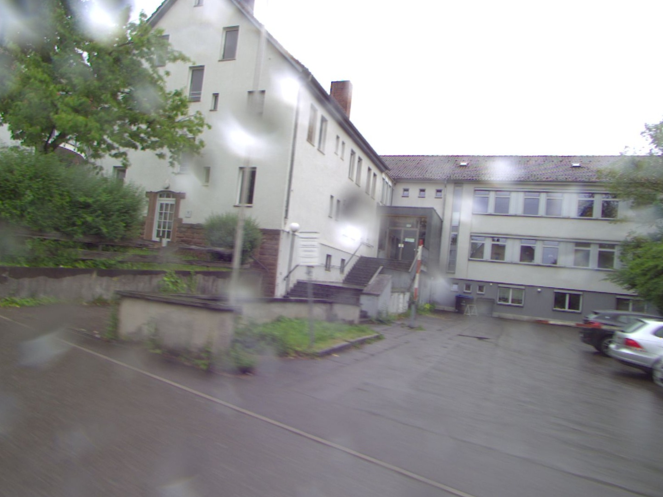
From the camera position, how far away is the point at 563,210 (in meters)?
32.3

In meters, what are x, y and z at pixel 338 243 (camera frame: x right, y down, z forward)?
(0.41, -0.24, 25.00)

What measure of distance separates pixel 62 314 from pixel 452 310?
97.3ft

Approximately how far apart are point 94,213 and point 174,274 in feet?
9.38

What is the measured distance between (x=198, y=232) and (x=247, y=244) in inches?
183

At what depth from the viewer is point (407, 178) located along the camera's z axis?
118ft

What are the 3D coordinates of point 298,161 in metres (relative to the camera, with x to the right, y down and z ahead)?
(-1.41, -3.56, 19.49)

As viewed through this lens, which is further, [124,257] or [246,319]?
[124,257]

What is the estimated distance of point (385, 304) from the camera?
1764 centimetres

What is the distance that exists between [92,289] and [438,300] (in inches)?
1108

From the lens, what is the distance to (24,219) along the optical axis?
8.74 metres

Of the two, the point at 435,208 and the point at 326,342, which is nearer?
the point at 326,342

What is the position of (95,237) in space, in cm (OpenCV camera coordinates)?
(-549, -25, 1051)

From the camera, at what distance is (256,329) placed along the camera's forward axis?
9.65m

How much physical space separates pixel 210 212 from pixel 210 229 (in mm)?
3536

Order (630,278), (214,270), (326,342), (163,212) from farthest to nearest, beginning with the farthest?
(630,278)
(163,212)
(214,270)
(326,342)

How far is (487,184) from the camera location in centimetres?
3417

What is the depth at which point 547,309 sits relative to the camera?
31921 millimetres

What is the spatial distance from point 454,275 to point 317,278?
15456 mm

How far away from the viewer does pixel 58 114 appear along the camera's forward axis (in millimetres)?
10131

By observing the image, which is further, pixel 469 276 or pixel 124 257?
pixel 469 276

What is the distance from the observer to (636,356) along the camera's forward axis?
1092 cm

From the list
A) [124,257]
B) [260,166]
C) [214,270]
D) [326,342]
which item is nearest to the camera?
[326,342]
